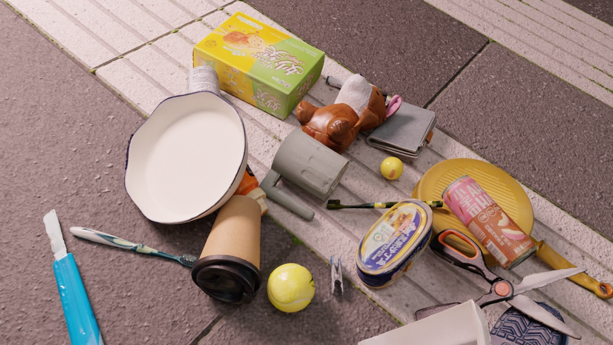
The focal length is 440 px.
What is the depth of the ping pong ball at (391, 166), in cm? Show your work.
Opposite edges: (391, 156), (391, 180)
Actual size ≈ 4.2 cm
Apparent size = 180 - 156 = 24 px
Distance = focal length × actual size / apparent size = 440 × 4.2 / 24 = 77.0 cm
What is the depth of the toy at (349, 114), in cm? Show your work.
Opposite edges: (296, 113), (401, 100)
Actual size ≈ 19.3 cm
Apparent size = √((401 - 296)² + (113 - 100)²) = 106 px
Distance = focal length × actual size / apparent size = 440 × 19.3 / 106 = 80.1 cm
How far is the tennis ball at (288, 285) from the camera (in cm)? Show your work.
Opposite edges: (290, 263), (290, 312)
Actual size ≈ 6.8 cm
Apparent size = 312 - 263 = 49 px
Distance = focal length × actual size / apparent size = 440 × 6.8 / 49 = 61.1 cm
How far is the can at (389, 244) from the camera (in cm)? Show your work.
Opposite edges: (426, 203), (362, 283)
Actual size ≈ 15.3 cm
Apparent size = √((426 - 362)² + (283 - 203)²) = 102 px
Distance = focal length × actual size / apparent size = 440 × 15.3 / 102 = 66.0 cm
